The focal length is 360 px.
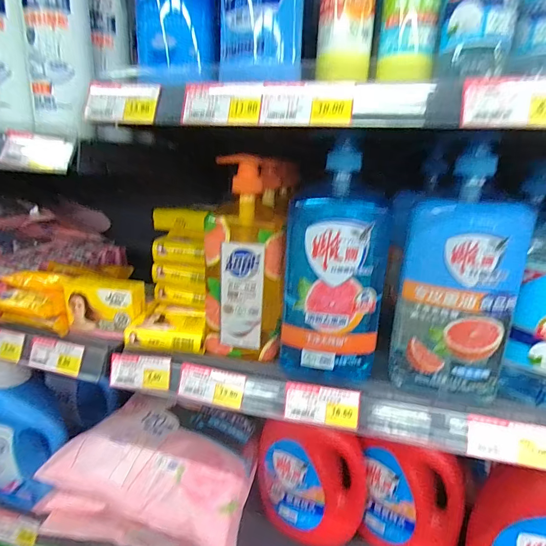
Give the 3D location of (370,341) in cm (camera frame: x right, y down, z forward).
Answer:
(10.5, 7.4, 38.8)

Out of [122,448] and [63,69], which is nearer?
[63,69]

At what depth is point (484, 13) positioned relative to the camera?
305mm

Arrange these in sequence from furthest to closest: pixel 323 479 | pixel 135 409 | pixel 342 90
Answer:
pixel 135 409
pixel 323 479
pixel 342 90

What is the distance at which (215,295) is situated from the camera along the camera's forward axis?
0.426 metres

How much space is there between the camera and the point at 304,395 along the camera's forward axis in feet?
1.302

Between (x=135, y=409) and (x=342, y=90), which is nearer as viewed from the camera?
(x=342, y=90)

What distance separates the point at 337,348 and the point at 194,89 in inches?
11.48

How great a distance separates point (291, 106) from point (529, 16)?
0.236 meters

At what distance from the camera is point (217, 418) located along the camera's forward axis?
618 millimetres

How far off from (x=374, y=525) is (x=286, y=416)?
0.326 m

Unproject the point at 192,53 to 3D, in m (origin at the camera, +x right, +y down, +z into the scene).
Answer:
(-0.091, -0.251, 0.414)

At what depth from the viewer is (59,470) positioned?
52.5 cm

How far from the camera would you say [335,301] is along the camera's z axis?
369 mm

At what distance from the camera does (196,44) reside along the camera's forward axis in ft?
1.344

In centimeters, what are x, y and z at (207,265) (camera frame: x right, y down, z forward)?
(-7.6, -0.9, 42.3)

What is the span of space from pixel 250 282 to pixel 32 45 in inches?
13.59

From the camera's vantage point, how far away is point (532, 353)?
1.196ft

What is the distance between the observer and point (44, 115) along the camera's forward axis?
412mm

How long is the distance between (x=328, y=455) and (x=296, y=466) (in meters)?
0.056

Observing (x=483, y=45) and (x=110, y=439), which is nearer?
(x=483, y=45)

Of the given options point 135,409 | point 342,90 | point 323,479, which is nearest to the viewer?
point 342,90

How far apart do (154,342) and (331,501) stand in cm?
37.0
